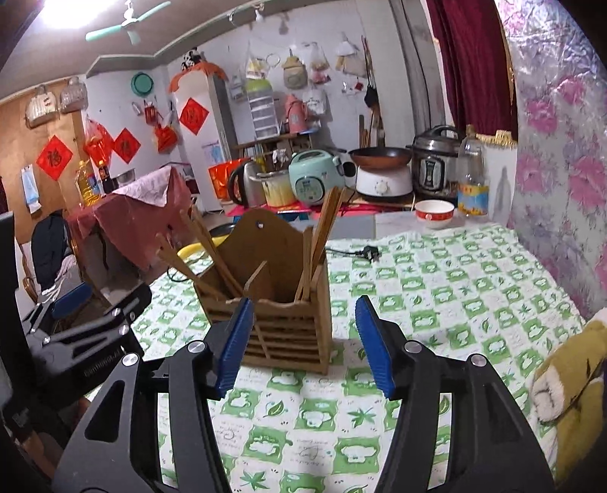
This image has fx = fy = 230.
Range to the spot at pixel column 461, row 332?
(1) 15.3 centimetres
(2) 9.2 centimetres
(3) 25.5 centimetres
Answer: (3) 25.5 centimetres
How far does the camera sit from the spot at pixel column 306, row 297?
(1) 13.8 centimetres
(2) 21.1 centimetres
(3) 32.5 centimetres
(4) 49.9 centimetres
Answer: (2) 21.1 centimetres
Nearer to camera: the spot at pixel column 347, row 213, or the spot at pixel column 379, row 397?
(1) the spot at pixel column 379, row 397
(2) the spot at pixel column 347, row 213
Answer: (1) the spot at pixel column 379, row 397
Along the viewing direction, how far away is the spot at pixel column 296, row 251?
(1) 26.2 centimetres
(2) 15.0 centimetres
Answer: (1) 26.2 centimetres
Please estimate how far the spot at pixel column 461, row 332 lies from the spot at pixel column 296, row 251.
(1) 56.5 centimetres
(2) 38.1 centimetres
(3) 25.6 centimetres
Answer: (3) 25.6 centimetres
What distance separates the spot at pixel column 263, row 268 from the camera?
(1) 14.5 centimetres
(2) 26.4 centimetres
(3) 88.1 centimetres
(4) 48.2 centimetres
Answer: (2) 26.4 centimetres
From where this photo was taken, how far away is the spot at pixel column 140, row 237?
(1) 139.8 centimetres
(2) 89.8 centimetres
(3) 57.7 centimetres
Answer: (1) 139.8 centimetres
